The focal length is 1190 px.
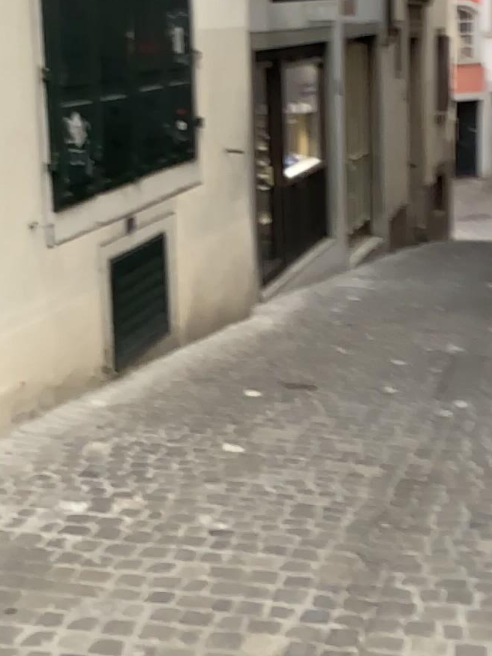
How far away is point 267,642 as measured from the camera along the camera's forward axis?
3.26 meters

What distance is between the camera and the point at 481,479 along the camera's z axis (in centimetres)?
460

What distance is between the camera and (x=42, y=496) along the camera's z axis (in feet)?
14.4

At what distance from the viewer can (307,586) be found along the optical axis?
11.9 feet
